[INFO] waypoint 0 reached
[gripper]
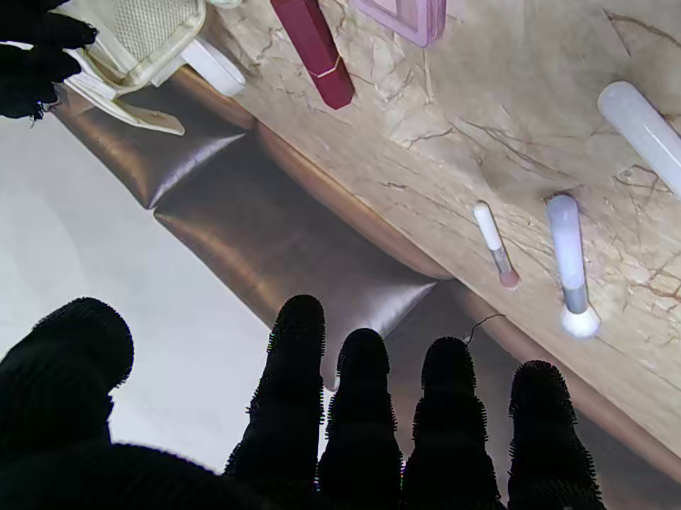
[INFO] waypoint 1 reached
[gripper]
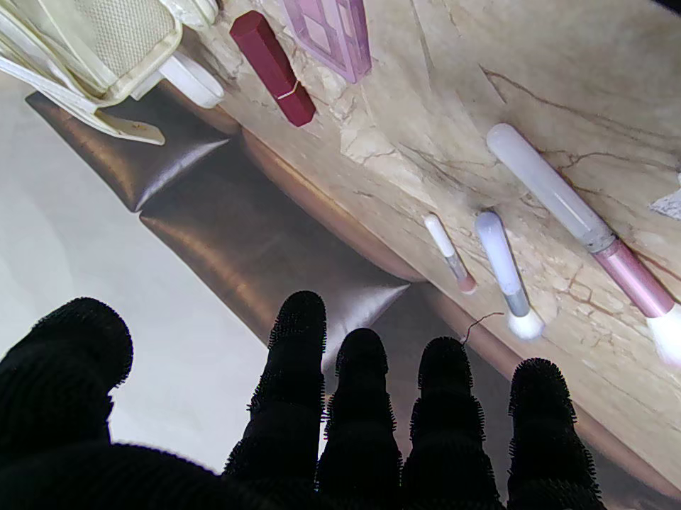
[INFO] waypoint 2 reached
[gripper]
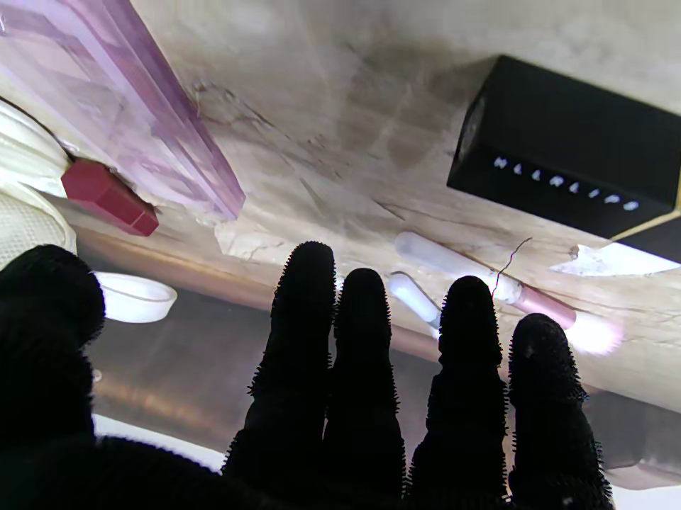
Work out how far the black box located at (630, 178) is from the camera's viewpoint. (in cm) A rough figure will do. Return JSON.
{"result_cm": 6}
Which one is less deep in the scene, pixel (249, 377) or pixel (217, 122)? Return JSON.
{"result": "pixel (217, 122)"}
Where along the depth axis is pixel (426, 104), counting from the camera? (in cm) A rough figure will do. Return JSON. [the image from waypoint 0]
{"result_cm": 23}
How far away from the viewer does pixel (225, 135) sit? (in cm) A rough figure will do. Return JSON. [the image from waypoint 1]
{"result_cm": 68}
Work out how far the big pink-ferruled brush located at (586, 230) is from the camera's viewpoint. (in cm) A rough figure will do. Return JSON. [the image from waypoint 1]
{"result_cm": 15}
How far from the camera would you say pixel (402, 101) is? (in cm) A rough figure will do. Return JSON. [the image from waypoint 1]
{"result_cm": 20}
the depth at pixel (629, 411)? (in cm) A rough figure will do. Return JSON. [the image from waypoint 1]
{"result_cm": 33}
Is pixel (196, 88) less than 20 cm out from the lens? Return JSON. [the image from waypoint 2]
{"result": true}
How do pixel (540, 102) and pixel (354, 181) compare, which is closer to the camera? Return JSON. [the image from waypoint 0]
{"result": "pixel (540, 102)"}
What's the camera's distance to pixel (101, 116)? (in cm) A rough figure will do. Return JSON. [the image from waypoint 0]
{"result_cm": 70}
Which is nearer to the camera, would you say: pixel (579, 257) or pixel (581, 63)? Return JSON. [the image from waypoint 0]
{"result": "pixel (581, 63)"}
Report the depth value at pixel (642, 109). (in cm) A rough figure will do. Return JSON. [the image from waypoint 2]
{"result_cm": 7}
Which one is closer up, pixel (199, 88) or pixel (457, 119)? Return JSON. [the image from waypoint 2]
{"result": "pixel (457, 119)"}
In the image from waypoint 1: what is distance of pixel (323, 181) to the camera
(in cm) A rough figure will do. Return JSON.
{"result_cm": 55}
